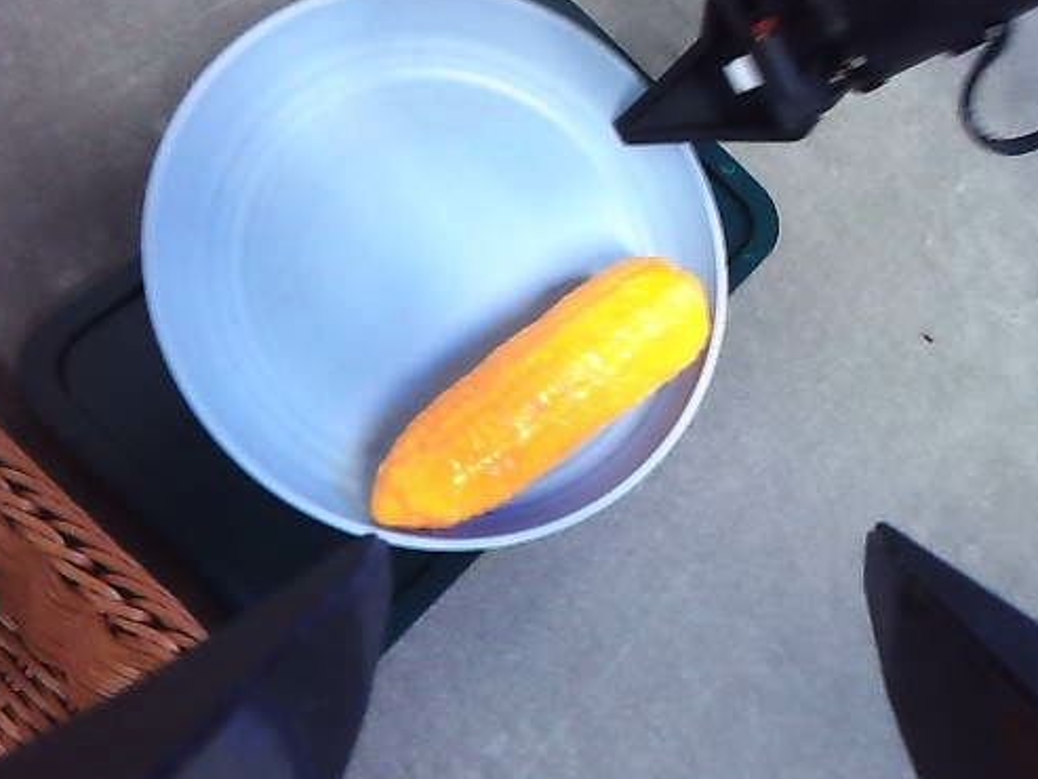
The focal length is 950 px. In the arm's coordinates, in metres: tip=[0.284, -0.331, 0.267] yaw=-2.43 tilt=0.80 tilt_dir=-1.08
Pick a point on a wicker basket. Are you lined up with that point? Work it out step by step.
Wicker basket: pixel (83, 624)
Going straight down, the gripper lands at: (486, 684)
Offset right in the picture ≈ -0.120 m
Offset up in the picture ≈ 0.012 m
Picture right, in the arm's axes = (cos(yaw), sin(yaw)) = (cos(-2.43), sin(-2.43)) = (-0.757, -0.653)
Picture up, in the arm's axes = (-sin(yaw), cos(yaw)) = (0.653, -0.757)
Move = offset right · picture right + offset up · picture up = -0.120 · (-0.757, -0.653) + 0.012 · (0.653, -0.757) = (0.099, 0.069) m
Target = tip + move = (0.284, -0.331) + (0.099, 0.069) = (0.383, -0.262) m
Distance to move = √(0.099² + 0.069²) = 0.121 m
Lined up (within 0.02 m)? 0.121 ≥ 0.02, so no
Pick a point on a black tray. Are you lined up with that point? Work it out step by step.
Black tray: pixel (97, 386)
Going straight down, the gripper lands at: (486, 684)
Offset right in the picture ≈ -0.140 m
Offset up in the picture ≈ 0.096 m
Picture right, in the arm's axes = (cos(yaw), sin(yaw)) = (cos(-2.43), sin(-2.43)) = (-0.757, -0.653)
Picture up, in the arm's axes = (-sin(yaw), cos(yaw)) = (0.653, -0.757)
Move = offset right · picture right + offset up · picture up = -0.140 · (-0.757, -0.653) + 0.096 · (0.653, -0.757) = (0.169, 0.019) m
Target = tip + move = (0.284, -0.331) + (0.169, 0.019) = (0.453, -0.312) m
Distance to move = √(0.169² + 0.019²) = 0.170 m
Lined up (within 0.02 m)? 0.170 ≥ 0.02, so no
